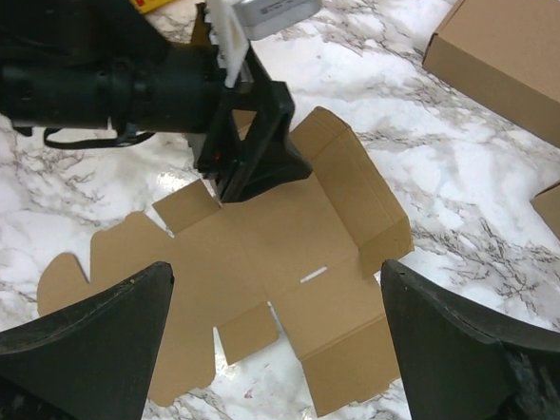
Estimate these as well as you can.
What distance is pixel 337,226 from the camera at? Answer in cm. Pixel 337,226 lies at roughly 37.0 cm from the camera.
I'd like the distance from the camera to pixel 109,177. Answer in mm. The range from the camera to pixel 109,177 is 421 mm.
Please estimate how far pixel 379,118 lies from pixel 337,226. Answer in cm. In the real scene, pixel 379,118 and pixel 337,226 are separated by 12.5 cm, point to point.
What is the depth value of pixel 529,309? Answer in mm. From where the picture was taken, pixel 529,309 is about 330 mm away.
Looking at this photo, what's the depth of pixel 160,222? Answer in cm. The estimated depth of pixel 160,222 from the camera is 40.1 cm.
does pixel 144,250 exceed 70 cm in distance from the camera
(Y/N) N
